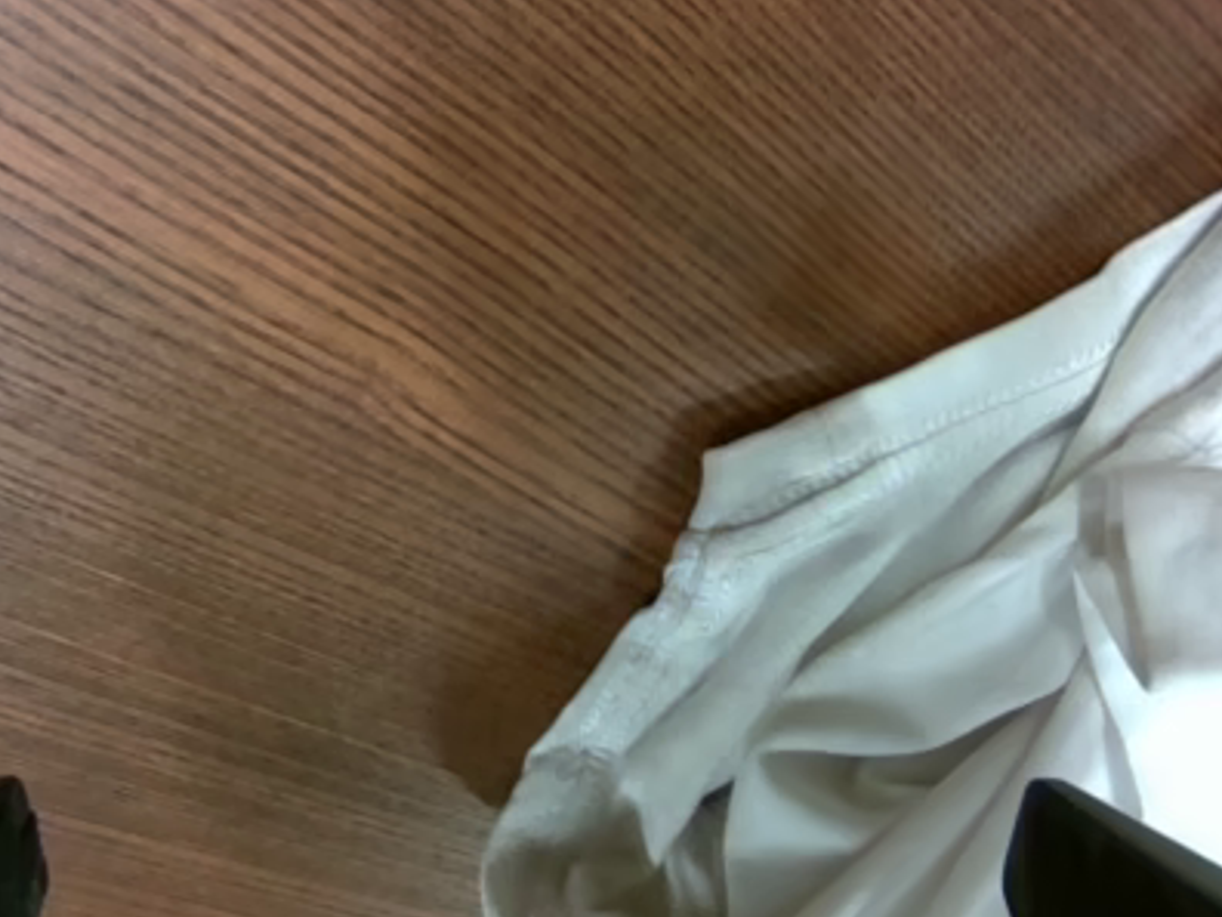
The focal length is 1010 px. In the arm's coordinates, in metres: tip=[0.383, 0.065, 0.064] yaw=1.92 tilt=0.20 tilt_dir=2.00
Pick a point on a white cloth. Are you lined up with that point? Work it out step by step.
White cloth: pixel (1109, 563)
Spot straight below the gripper: (438, 486)
Offset right in the picture ~ 0.108 m
Offset up in the picture ~ -0.011 m
Picture right, in the arm's axes = (cos(yaw), sin(yaw)) = (cos(1.92), sin(1.92)) = (-0.342, 0.940)
Picture up, in the arm's axes = (-sin(yaw), cos(yaw)) = (-0.940, -0.342)
Move = offset right * picture right + offset up * picture up = 0.108 * (-0.342, 0.940) + (-0.011) * (-0.940, -0.342) = (-0.027, 0.105) m
Goal = tip + move = (0.383, 0.065) + (-0.027, 0.105) = (0.356, 0.170) m
Distance to move = sqrt((-0.027)**2 + 0.105**2) = 0.108 m
Lined up (within 0.02 m)? 0.108 >= 0.02, so no
